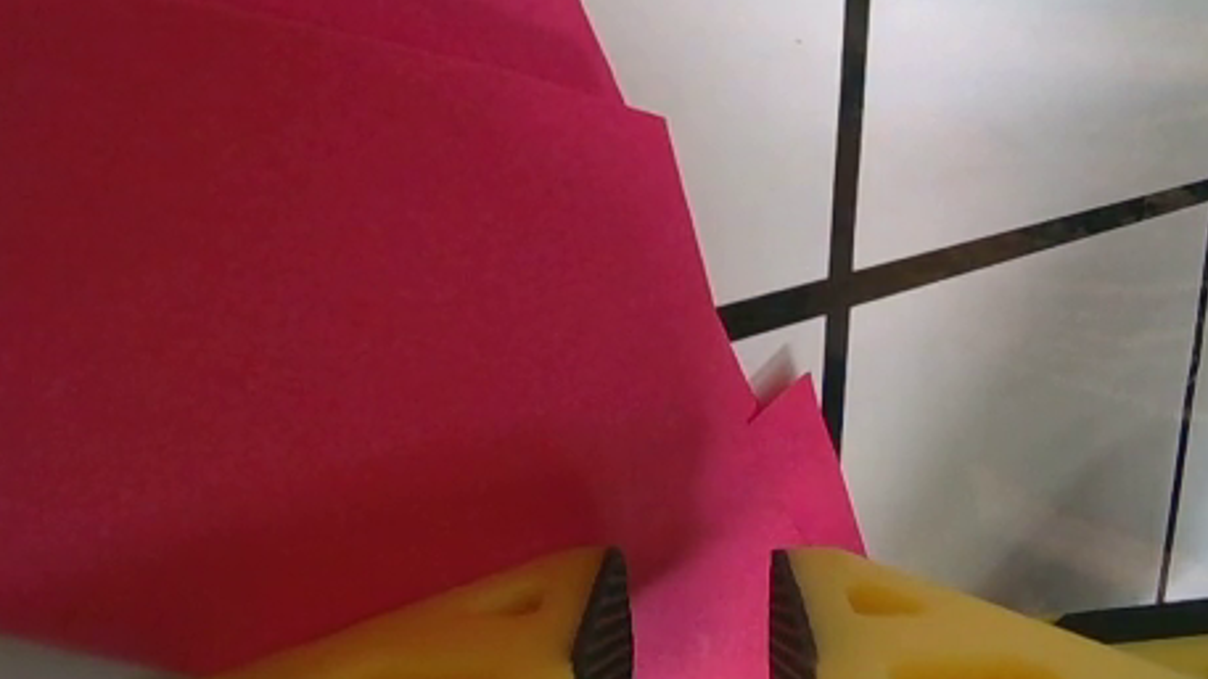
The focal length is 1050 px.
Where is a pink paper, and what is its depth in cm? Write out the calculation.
Position in the image: (257, 331)
Opposite edges: (189, 668), (326, 36)
Span in pixels = sqrt((326 - 189)**2 + (668 - 36)**2) = 647 px
Real span ~ 4.2 cm
Distance from the camera = focal length * real span / span in pixels = 1050 * 4.2 / 647 = 6.8 cm
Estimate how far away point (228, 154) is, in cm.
6.3
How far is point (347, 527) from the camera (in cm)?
7.4
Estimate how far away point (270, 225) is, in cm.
6.6
